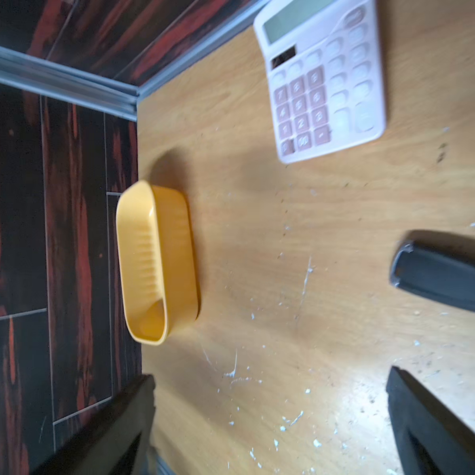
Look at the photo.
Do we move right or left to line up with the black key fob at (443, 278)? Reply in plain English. Hmm, right.
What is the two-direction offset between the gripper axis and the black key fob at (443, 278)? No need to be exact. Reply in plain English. The gripper should go 5 inches right and 1 inch down.
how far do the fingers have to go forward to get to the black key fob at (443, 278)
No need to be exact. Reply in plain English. 4 inches forward.
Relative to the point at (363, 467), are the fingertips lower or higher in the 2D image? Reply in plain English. In the 2D image, the fingertips appear higher than the point at (363, 467).
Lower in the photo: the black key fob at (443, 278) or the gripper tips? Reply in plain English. In the photo, the gripper tips appear lower than the black key fob at (443, 278).
